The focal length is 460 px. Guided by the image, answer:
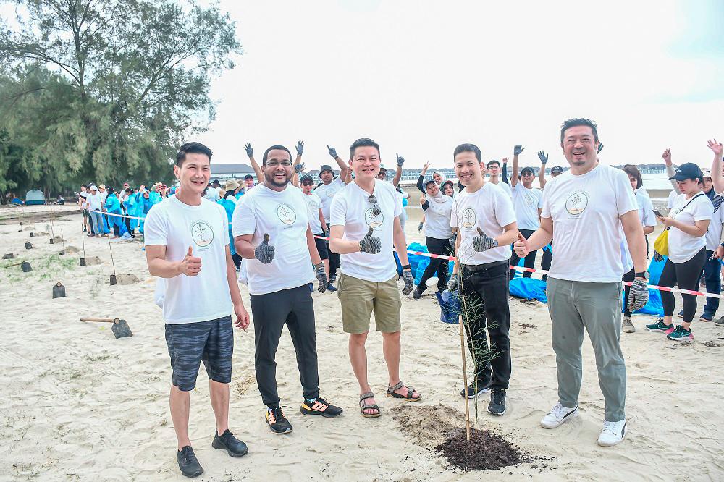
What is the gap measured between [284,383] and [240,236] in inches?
68.0

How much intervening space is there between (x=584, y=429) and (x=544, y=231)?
4.99ft

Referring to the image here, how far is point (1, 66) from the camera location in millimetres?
26766

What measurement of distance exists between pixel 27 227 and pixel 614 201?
23866mm

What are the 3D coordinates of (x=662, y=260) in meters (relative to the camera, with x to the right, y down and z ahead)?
(4.25, 0.28, 6.53)

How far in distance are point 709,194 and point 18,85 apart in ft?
109

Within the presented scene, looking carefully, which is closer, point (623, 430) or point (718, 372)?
point (623, 430)

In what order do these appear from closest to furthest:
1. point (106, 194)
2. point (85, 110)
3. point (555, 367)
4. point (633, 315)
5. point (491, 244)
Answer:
point (491, 244)
point (555, 367)
point (633, 315)
point (106, 194)
point (85, 110)

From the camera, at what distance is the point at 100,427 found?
369 centimetres

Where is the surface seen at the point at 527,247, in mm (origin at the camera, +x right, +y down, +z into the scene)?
(1265, 53, 3535)

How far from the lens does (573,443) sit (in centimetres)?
329

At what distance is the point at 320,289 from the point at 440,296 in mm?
2839

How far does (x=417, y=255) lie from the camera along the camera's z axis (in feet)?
29.1

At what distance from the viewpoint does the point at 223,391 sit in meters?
3.18

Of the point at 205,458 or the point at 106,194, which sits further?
the point at 106,194

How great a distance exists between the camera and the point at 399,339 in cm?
390

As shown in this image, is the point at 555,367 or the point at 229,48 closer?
the point at 555,367

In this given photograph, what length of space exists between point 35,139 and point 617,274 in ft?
107

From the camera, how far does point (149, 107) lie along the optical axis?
2895 cm

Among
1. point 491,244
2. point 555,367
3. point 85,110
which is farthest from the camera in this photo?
point 85,110

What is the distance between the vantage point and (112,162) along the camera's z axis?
27.6m

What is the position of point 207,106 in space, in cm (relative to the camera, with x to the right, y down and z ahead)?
(-1027, -897, 3072)

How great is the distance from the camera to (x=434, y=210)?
291 inches
